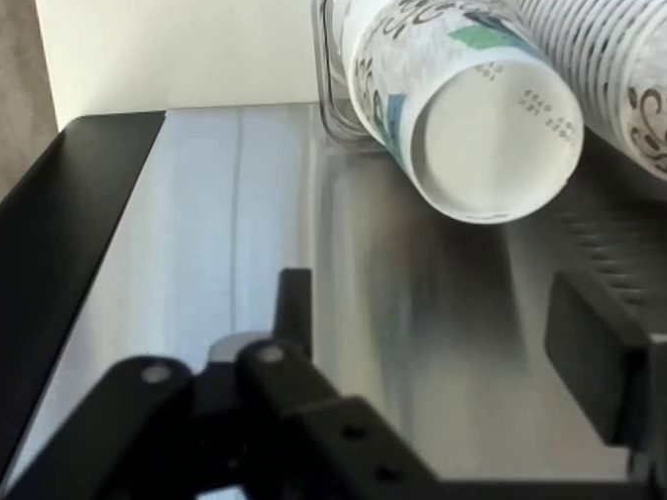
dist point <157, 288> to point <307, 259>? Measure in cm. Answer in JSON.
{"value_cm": 6.9}
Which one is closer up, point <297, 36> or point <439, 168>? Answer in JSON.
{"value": "point <439, 168>"}
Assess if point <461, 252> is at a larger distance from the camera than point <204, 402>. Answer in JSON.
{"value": true}
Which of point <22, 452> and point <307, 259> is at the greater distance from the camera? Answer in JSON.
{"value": "point <307, 259>"}
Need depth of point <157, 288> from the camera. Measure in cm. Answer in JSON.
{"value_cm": 29.3}
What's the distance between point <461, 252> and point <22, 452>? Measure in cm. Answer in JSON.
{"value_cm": 20.3}
